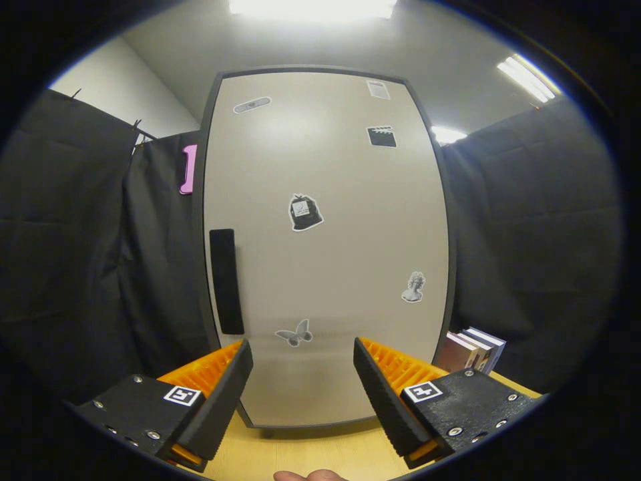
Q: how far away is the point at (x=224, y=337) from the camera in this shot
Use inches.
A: 8.2 inches
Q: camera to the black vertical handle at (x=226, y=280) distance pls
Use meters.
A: 0.207 meters
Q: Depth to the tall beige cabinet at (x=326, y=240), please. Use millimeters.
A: 233 millimeters
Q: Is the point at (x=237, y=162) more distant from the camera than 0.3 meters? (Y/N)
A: N
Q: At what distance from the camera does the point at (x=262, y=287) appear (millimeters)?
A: 222 millimeters
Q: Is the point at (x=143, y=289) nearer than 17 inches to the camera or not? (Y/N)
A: N
